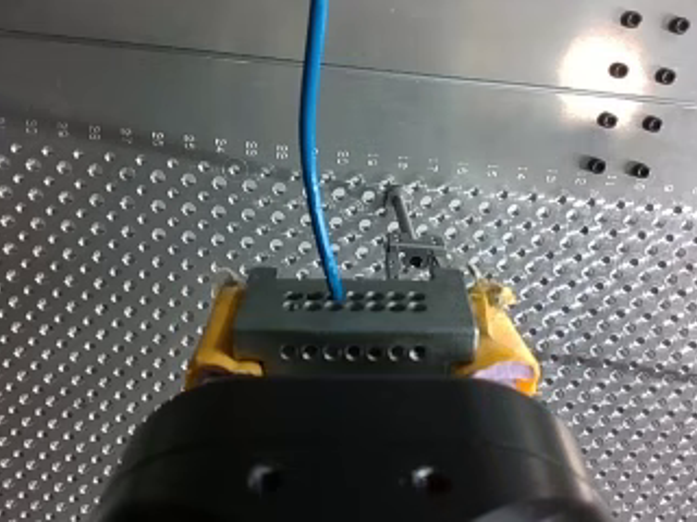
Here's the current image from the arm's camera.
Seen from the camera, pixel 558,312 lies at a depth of 488 mm.
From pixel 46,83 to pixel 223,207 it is 137 mm.
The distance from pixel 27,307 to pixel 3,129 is 130 mm.
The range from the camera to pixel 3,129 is 447 mm.
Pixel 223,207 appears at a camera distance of 464 mm.
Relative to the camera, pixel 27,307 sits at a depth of 489 mm.
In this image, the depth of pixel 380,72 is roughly 434 mm.
